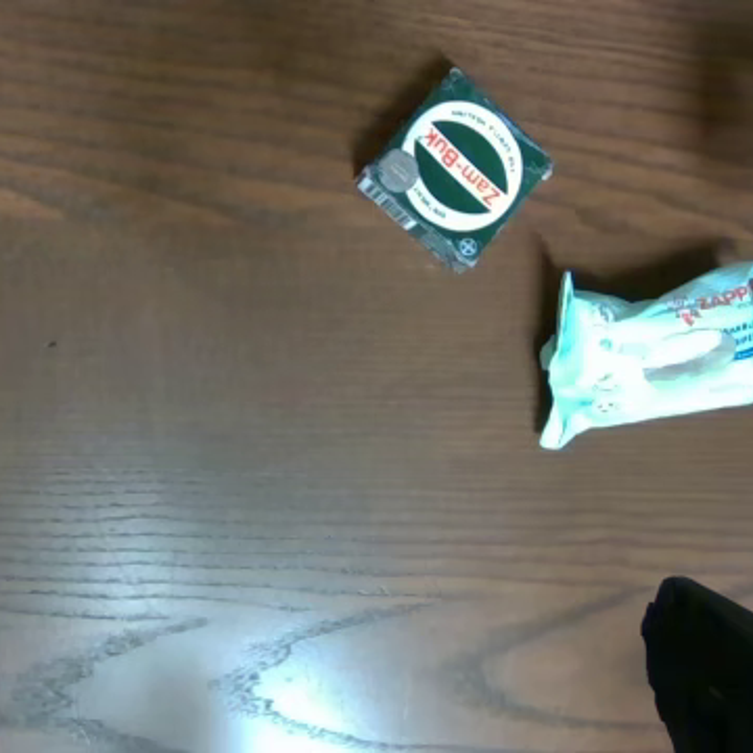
the dark green Zam-Buk packet range from camera - 29.7 centimetres
gripper opening for the dark green Zam-Buk packet - 6.2 centimetres
